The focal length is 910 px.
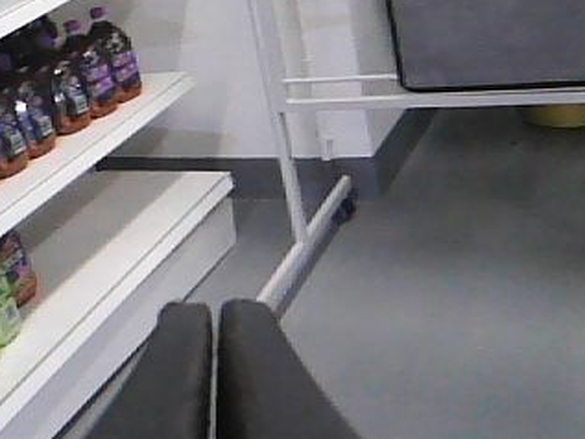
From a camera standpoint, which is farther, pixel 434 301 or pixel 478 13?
pixel 434 301

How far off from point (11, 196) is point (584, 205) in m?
1.195

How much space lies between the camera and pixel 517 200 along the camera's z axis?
2076mm

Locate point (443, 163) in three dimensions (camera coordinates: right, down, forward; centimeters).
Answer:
(37.3, -14.1, 230.6)

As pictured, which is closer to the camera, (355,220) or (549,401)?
(549,401)

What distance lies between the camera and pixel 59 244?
1899 mm

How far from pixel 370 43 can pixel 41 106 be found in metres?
0.792

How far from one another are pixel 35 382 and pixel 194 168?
0.924 m

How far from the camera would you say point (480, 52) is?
1533 millimetres

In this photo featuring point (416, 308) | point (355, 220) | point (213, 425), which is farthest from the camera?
point (355, 220)

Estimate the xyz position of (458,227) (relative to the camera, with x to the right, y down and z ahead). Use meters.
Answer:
(0.353, 0.016, 2.011)

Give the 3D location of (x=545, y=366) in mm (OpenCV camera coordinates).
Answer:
(410, 237, 1571)

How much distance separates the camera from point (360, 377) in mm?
1619

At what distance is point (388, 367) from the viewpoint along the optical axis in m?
1.628

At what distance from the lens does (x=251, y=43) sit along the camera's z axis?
210.8cm

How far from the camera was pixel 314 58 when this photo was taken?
2048 millimetres

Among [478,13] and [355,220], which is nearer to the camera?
[478,13]

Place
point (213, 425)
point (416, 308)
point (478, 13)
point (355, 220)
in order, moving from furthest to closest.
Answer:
point (355, 220)
point (416, 308)
point (478, 13)
point (213, 425)

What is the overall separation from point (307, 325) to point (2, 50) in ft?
2.547

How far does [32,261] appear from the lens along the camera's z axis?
185.4 cm

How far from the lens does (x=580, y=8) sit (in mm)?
1432

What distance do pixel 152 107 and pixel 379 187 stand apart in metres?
0.616

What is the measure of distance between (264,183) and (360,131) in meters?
0.298
